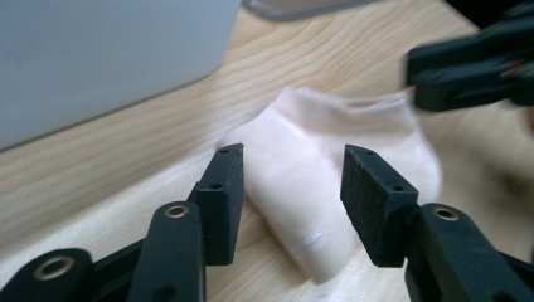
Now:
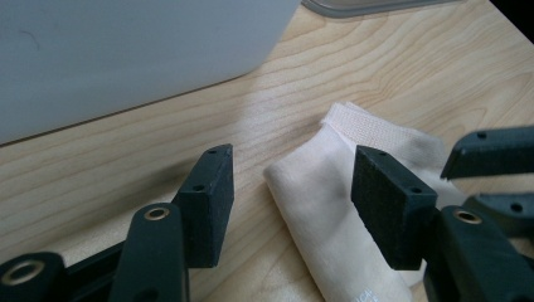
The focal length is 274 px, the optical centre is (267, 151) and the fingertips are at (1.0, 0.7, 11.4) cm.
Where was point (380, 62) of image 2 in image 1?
[329, 56]
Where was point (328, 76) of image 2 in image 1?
[280, 72]
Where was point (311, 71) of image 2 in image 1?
[264, 69]
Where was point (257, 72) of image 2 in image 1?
[213, 75]
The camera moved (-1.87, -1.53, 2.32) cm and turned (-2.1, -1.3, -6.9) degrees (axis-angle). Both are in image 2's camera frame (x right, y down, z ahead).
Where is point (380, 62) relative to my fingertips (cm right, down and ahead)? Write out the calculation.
Same point in image 1: (329, 56)
Lens distortion: small
Corrected for the turn = (329, 56) rotated by (2.1, 1.3, 6.9) degrees = (348, 53)
Parallax in x = 348 - 380 = -32 px
Pixels from centre = 348 - 267 = 81 px
Depth = (focal length * move right - pixels from centre * move ahead) / parallax = (274 * (-1.87) - 81 * 2.32) / (-32) = (-512.38 - 187.92) / (-32) = -700.3 / (-32) = 21.9 cm
Right of the camera = (x - centre x) * depth / focal length = (380 - 267) * 21.9 / 274 = 9.0 cm
Down from the camera = (y - centre y) * depth / focal length = (62 - 151) * 21.9 / 274 = -7.1 cm
Offset = (right, down, depth) - fingertips = (9.0, -7.1, 21.9) - (1.0, 0.7, 11.4) = (8.0, -7.8, 10.5) cm
Between the fingers? no
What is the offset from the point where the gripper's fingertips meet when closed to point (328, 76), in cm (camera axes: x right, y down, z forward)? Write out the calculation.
Same point in image 1: (280, 72)
Lens distortion: small
Corrected for the turn = (280, 72) rotated by (2.1, 1.3, 6.9) degrees = (297, 63)
Parallax in x = 297 - 328 = -31 px
Pixels from centre = 297 - 267 = 30 px
Depth = (focal length * move right - pixels from centre * move ahead) / parallax = (274 * (-1.87) - 30 * 2.32) / (-31) = (-512.38 - 69.6) / (-31) = -581.98 / (-31) = 18.8 cm
Right of the camera = (x - centre x) * depth / focal length = (328 - 267) * 18.8 / 274 = 4.2 cm
Down from the camera = (y - centre y) * depth / focal length = (76 - 151) * 18.8 / 274 = -5.1 cm
Offset = (right, down, depth) - fingertips = (4.2, -5.1, 18.8) - (1.0, 0.7, 11.4) = (3.2, -5.8, 7.4) cm
Between the fingers? no
